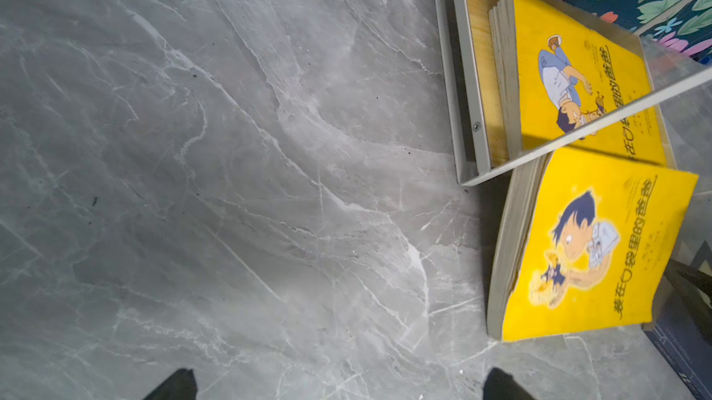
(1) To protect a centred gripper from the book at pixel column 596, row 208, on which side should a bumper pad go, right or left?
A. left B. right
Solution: B
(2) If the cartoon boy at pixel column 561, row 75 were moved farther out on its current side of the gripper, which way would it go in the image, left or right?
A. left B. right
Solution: B
